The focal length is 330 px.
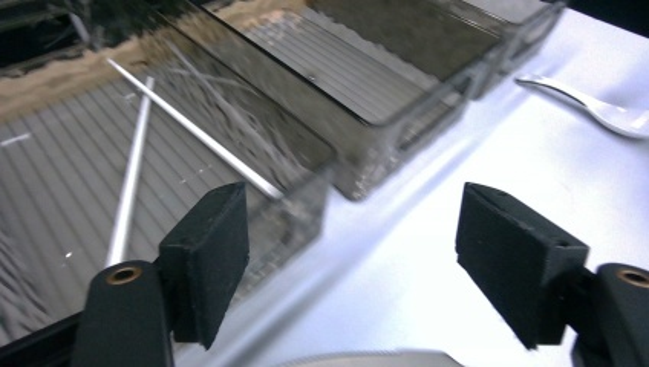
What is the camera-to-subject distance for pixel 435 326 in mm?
195

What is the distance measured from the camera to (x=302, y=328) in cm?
18.9

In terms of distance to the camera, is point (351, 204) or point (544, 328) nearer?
point (544, 328)

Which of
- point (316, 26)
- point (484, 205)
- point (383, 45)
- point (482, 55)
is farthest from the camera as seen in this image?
point (316, 26)

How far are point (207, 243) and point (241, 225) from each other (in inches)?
0.86

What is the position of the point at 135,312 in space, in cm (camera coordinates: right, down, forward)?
(-3.2, 2.2, 5.5)

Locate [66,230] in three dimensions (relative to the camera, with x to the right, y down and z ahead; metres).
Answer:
(-0.167, 0.030, 0.213)

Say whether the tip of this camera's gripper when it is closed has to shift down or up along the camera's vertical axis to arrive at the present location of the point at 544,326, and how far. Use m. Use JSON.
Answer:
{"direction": "down", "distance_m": 0.023}

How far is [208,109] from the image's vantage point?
0.867ft

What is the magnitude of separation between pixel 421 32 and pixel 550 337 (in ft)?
0.983

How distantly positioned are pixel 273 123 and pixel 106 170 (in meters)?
0.136

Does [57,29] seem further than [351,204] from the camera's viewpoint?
Yes

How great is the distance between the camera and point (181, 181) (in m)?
0.240

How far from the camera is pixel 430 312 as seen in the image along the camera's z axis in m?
0.199

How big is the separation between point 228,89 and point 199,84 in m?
0.044

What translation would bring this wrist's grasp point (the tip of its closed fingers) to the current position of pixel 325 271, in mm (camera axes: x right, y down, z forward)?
(-9, 48, 97)

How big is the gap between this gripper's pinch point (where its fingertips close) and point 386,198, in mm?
138

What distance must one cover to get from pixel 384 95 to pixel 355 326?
21.1 cm

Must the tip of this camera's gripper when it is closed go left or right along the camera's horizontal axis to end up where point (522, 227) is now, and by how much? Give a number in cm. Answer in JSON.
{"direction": "right", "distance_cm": 3.4}

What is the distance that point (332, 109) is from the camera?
0.194m

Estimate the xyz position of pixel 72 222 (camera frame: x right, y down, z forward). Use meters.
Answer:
(-0.165, 0.025, 0.216)

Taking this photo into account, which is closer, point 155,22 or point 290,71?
point 290,71

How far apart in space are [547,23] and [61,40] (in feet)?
1.428

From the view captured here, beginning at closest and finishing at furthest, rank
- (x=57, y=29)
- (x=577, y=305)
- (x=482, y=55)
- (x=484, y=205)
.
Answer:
(x=577, y=305) < (x=484, y=205) < (x=482, y=55) < (x=57, y=29)

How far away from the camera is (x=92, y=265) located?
20.1 cm

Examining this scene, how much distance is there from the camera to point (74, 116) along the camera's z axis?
270mm

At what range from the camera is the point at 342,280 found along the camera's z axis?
0.207 m
